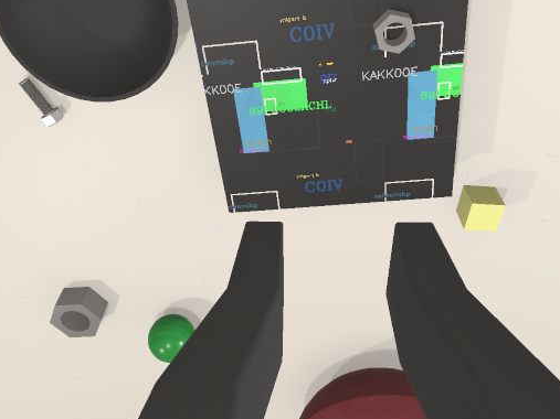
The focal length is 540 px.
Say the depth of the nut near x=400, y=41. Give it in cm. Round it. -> 29 centimeters
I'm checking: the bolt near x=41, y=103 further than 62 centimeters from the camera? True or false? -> false
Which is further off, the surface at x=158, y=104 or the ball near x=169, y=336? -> the ball near x=169, y=336
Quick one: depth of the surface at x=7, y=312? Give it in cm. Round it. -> 47 centimeters
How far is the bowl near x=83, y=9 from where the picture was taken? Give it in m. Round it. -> 0.31 meters
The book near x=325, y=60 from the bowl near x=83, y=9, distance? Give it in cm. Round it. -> 15 centimeters
